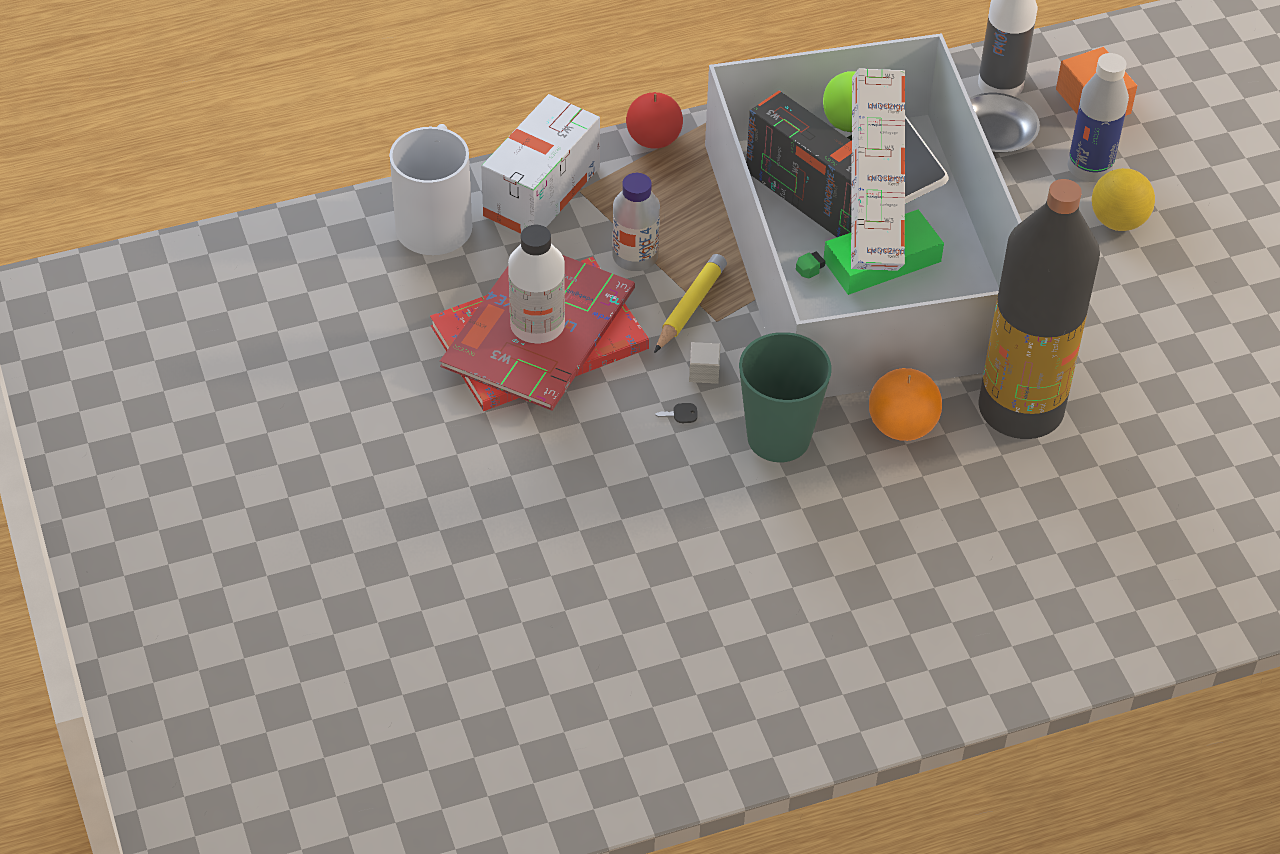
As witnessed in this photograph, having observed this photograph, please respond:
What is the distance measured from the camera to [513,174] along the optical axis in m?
2.736

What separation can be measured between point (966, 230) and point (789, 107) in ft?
0.763

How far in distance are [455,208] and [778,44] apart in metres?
1.697

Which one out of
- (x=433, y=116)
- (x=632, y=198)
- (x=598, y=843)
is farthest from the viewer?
(x=433, y=116)

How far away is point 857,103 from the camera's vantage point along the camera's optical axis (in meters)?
2.636

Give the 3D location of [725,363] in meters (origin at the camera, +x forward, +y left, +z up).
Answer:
(2.677, -0.088, 0.065)

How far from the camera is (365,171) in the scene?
13.492 ft

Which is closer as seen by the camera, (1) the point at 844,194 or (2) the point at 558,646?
(2) the point at 558,646

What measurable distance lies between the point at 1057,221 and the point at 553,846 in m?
0.740

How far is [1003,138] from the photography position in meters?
2.888

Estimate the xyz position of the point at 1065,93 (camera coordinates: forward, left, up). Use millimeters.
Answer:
(2927, -480, 376)

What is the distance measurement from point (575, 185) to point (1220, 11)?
812 millimetres

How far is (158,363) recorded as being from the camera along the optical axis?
8.738ft

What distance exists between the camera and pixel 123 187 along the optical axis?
408.1 centimetres

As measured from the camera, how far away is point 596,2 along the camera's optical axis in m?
4.376

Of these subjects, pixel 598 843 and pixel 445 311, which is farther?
pixel 445 311

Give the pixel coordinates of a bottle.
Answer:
[536, 287]

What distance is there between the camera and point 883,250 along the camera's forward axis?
261.6cm
